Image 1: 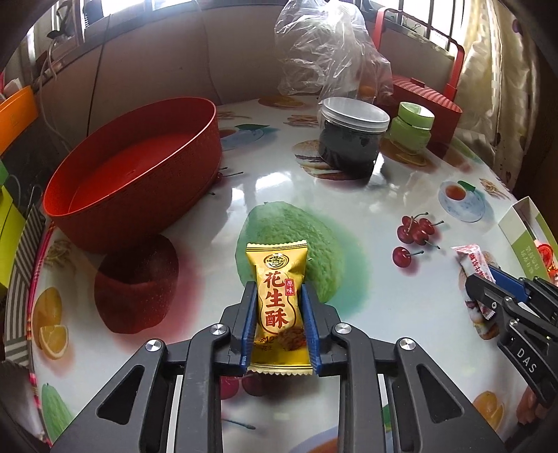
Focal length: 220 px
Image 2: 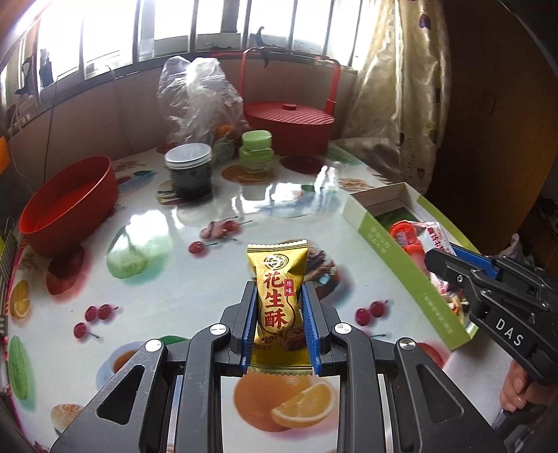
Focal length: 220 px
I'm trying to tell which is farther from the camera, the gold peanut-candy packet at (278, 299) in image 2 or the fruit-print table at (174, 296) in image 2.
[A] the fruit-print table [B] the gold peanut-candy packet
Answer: [A]
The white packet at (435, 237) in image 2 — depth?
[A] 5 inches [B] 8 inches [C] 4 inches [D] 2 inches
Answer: [A]
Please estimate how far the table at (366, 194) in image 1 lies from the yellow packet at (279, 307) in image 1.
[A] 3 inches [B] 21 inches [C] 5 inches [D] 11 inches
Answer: [C]
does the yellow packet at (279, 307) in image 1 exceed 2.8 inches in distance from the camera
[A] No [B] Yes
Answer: [B]
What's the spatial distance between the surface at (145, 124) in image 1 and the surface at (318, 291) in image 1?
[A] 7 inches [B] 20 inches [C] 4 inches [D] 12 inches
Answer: [D]
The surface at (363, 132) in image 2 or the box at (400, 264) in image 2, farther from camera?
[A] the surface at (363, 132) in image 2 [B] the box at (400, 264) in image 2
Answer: [A]
